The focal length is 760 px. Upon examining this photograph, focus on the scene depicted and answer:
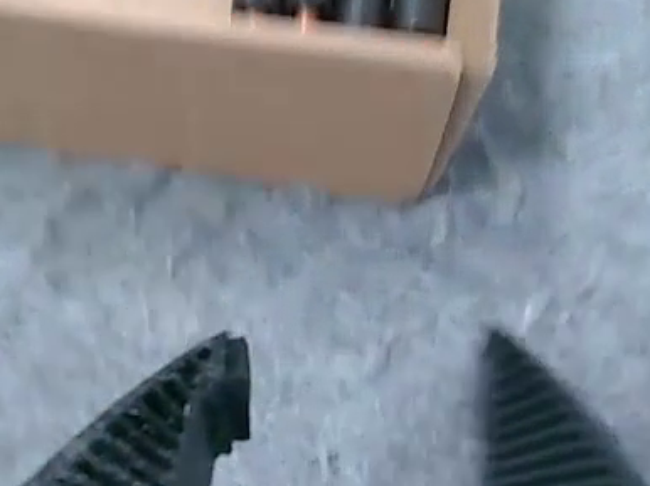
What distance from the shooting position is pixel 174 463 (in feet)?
0.334

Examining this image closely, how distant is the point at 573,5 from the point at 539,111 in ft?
0.177

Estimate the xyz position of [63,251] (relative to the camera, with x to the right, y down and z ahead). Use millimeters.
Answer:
(-76, 2, 221)

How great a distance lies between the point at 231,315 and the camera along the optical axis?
21.4 centimetres

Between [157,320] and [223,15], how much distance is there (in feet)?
0.386

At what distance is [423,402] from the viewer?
0.670ft

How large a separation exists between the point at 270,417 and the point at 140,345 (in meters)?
0.041

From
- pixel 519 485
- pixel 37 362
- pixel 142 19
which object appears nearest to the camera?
pixel 519 485

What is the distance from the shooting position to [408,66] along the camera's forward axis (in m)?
0.177

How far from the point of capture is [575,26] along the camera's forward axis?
0.280 metres

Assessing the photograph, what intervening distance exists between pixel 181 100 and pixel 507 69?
12.3cm

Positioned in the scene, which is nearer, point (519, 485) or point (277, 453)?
point (519, 485)

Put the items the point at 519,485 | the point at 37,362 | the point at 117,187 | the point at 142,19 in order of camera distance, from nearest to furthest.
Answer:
the point at 519,485
the point at 142,19
the point at 37,362
the point at 117,187

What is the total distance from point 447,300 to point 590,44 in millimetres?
120

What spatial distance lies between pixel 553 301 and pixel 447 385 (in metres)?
0.042

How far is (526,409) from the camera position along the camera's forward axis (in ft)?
0.366

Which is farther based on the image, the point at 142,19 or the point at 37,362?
the point at 37,362

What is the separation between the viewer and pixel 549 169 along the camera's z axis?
0.247 metres

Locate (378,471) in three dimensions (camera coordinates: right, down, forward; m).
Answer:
(0.013, 0.058, 0.195)

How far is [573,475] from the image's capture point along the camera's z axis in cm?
9.6

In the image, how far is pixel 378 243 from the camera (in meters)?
0.227

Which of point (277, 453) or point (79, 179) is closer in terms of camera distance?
point (277, 453)

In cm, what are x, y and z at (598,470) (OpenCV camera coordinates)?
(3.4, 2.8, 9.6)
